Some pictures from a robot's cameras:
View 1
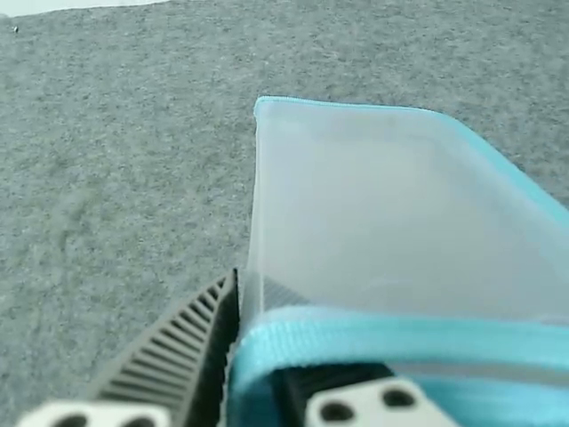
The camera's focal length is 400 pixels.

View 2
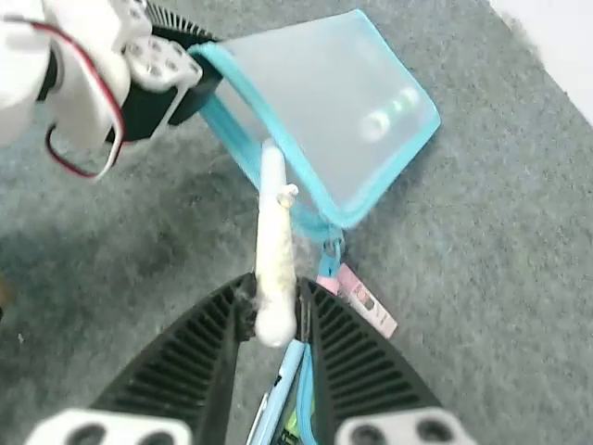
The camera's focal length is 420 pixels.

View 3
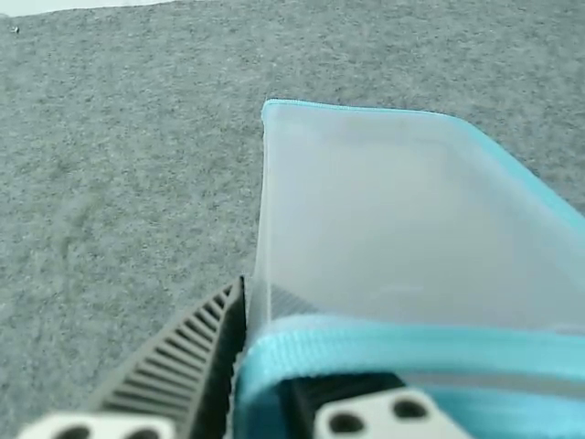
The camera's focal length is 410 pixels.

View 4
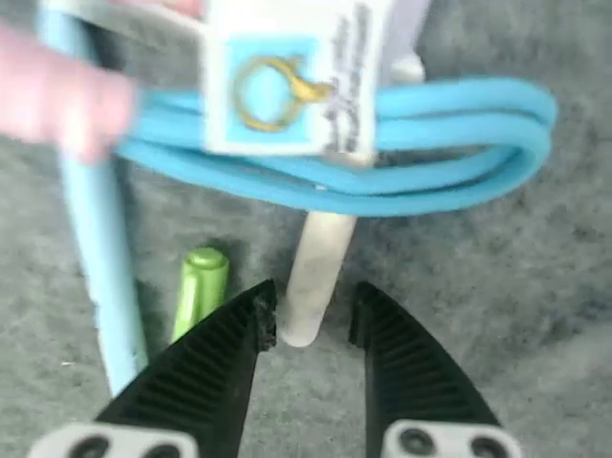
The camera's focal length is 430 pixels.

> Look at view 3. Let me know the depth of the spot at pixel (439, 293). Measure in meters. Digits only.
0.190
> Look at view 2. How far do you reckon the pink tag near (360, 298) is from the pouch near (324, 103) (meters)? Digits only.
0.138
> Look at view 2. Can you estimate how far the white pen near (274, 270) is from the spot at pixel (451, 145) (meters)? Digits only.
0.289
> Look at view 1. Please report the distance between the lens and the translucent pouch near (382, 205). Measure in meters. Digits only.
0.211
